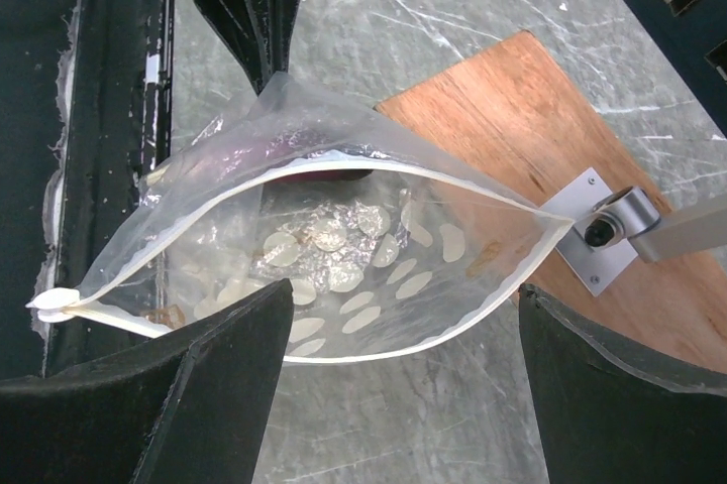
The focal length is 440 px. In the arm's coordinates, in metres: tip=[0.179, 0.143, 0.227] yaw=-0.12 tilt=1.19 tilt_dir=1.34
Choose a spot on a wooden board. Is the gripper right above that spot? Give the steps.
Wooden board: at (501, 110)
Going straight down, the gripper lands at: (339, 343)
Offset right in the image ≈ 0.151 m
Offset up in the image ≈ 0.238 m
Image right, in the arm's axes = (cos(yaw), sin(yaw)) = (cos(-0.12), sin(-0.12)) = (0.993, -0.120)
Image up, in the arm's axes = (-sin(yaw), cos(yaw)) = (0.120, 0.993)
Move = offset right × image right + offset up × image up = 0.151 × (0.993, -0.120) + 0.238 × (0.120, 0.993) = (0.179, 0.218) m
Target = tip + move = (0.179, 0.143) + (0.179, 0.218) = (0.358, 0.361) m
Distance to move = √(0.179² + 0.218²) = 0.282 m
Lined up (within 0.02 m)? 0.282 ≥ 0.02, so no
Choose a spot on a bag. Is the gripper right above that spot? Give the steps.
Bag: at (308, 196)
Going straight down, the gripper lands at: (339, 343)
Offset right in the image ≈ -0.034 m
Offset up in the image ≈ 0.120 m
Image right, in the arm's axes = (cos(yaw), sin(yaw)) = (cos(-0.12), sin(-0.12)) = (0.993, -0.120)
Image up, in the arm's axes = (-sin(yaw), cos(yaw)) = (0.120, 0.993)
Move = offset right × image right + offset up × image up = -0.034 × (0.993, -0.120) + 0.120 × (0.120, 0.993) = (-0.019, 0.123) m
Target = tip + move = (0.179, 0.143) + (-0.019, 0.123) = (0.160, 0.266) m
Distance to move = √((-0.019)² + 0.123²) = 0.124 m
Lined up (within 0.02 m)? 0.124 ≥ 0.02, so no
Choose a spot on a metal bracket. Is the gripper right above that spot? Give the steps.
Metal bracket: at (597, 266)
Going straight down, the gripper lands at: (339, 343)
Offset right in the image ≈ 0.241 m
Offset up in the image ≈ 0.077 m
Image right, in the arm's axes = (cos(yaw), sin(yaw)) = (cos(-0.12), sin(-0.12)) = (0.993, -0.120)
Image up, in the arm's axes = (-sin(yaw), cos(yaw)) = (0.120, 0.993)
Move = offset right × image right + offset up × image up = 0.241 × (0.993, -0.120) + 0.077 × (0.120, 0.993) = (0.249, 0.048) m
Target = tip + move = (0.179, 0.143) + (0.249, 0.048) = (0.428, 0.191) m
Distance to move = √(0.249² + 0.048²) = 0.254 m
Lined up (within 0.02 m)? 0.254 ≥ 0.02, so no
